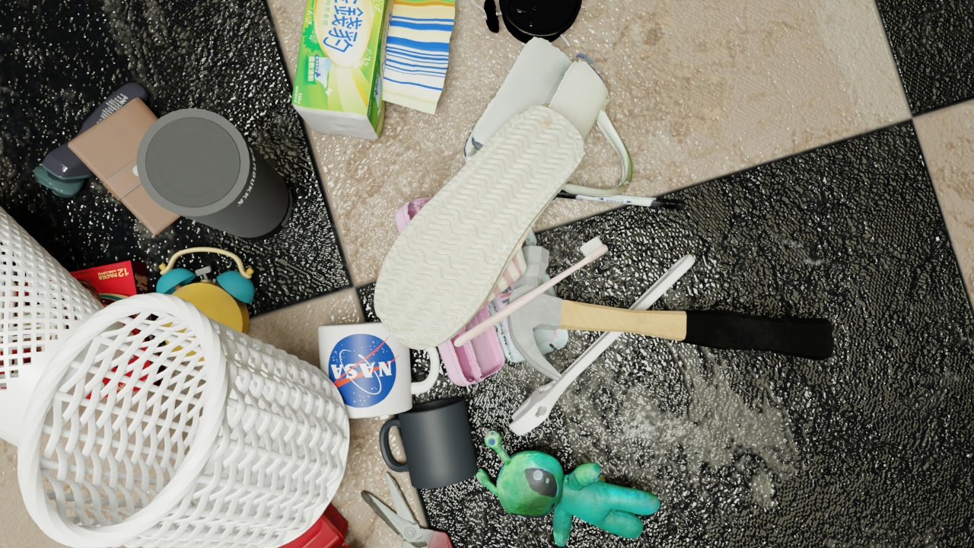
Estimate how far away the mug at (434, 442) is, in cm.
73.4
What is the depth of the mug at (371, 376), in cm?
71.8
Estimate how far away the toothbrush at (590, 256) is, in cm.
68.6
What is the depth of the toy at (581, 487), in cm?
73.6
